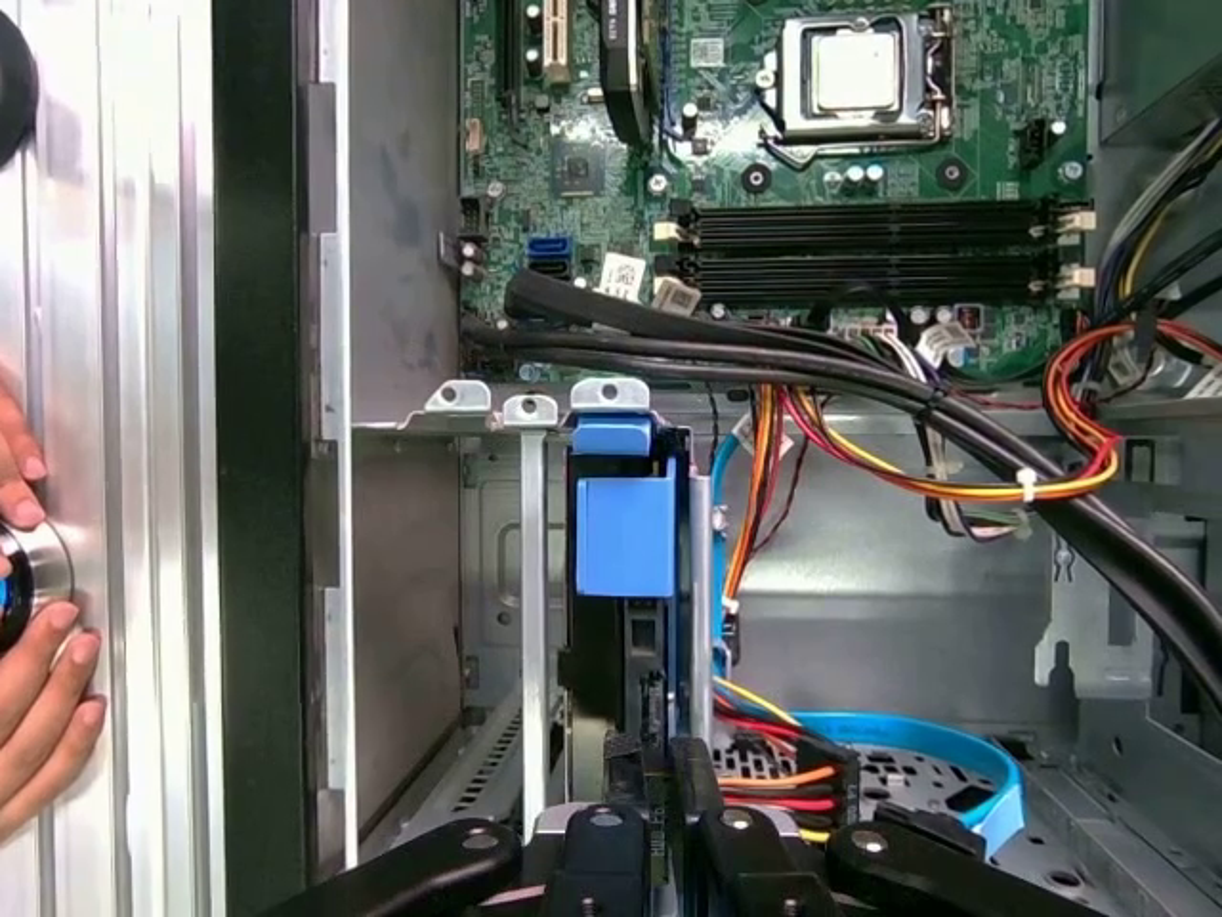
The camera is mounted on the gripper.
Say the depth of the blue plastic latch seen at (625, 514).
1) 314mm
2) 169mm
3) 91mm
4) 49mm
2
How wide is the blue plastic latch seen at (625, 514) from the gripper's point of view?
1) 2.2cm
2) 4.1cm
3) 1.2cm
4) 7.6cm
1
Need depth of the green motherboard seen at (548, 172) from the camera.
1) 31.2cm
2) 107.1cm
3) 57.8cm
1
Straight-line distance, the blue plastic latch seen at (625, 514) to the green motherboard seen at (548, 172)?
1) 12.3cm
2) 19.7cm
2
